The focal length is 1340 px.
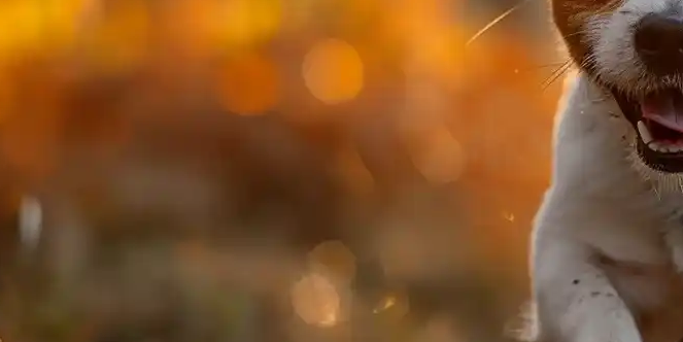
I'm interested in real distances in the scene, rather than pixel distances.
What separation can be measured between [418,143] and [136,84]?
1.91 m

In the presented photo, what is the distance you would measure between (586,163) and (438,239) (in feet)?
17.4

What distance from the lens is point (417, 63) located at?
9.17 metres

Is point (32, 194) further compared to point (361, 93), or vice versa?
point (361, 93)

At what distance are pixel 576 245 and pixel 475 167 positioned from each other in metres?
5.94

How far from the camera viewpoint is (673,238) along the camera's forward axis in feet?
9.97

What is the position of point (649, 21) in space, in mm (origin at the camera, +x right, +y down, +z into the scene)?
(638, -312, 2745)

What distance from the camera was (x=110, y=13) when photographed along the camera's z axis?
400 inches

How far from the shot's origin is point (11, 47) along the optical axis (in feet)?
24.9

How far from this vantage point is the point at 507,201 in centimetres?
852

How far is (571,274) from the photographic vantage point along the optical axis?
9.79ft

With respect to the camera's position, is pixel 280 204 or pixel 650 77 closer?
pixel 650 77

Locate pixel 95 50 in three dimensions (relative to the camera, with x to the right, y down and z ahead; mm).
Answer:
(-1624, -798, 9145)

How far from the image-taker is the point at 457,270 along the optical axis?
26.2 feet

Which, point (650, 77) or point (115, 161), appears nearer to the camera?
point (650, 77)

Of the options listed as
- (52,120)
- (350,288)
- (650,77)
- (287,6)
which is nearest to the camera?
(650,77)

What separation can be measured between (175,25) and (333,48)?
1.20 meters

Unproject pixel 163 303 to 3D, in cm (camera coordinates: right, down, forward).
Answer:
(-82, 62, 639)

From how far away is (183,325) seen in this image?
6.22m

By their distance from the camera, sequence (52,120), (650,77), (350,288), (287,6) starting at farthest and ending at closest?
(287,6) > (52,120) > (350,288) > (650,77)

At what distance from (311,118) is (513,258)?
169 centimetres

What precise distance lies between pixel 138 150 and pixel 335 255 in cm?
157

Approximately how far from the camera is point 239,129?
9.02 m
